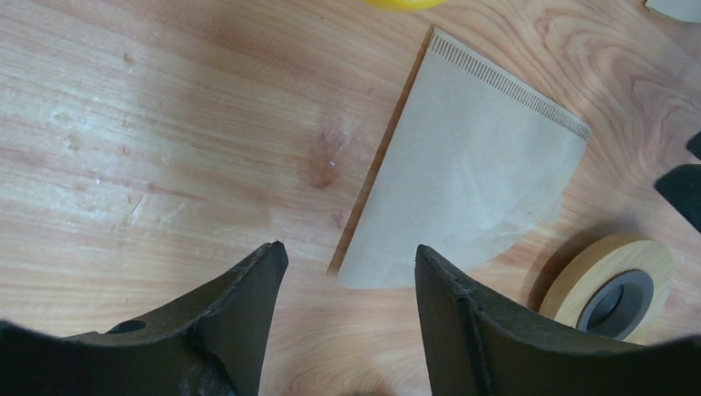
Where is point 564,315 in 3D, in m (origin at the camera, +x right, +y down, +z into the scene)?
(0.123, 0.068, 0.223)

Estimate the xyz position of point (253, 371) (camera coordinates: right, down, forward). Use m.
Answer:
(-0.027, 0.049, 0.108)

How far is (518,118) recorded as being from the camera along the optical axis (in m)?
0.188

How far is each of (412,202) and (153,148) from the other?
0.354 feet

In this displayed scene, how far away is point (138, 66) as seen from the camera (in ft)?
0.425

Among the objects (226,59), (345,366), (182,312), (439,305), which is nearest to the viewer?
(182,312)

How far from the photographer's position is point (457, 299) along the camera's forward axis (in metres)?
0.092

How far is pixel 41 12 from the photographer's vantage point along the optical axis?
0.116 m

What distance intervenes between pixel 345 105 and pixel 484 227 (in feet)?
0.318

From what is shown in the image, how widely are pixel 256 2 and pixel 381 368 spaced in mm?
192

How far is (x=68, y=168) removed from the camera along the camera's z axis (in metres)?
0.133

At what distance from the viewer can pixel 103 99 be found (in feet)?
0.424

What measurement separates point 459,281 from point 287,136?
87mm

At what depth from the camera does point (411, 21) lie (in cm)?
15.6

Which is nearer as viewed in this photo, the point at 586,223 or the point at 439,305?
the point at 439,305

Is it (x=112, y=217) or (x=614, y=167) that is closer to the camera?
(x=112, y=217)

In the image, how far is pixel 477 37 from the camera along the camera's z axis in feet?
0.551

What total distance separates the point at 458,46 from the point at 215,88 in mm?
100

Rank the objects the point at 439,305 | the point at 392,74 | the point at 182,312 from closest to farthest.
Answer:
the point at 182,312 → the point at 439,305 → the point at 392,74

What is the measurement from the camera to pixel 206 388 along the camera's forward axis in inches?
2.89

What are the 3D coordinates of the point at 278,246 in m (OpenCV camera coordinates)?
(-0.030, 0.021, 0.165)

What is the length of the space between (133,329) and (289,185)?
0.098 meters

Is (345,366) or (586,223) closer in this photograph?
(345,366)
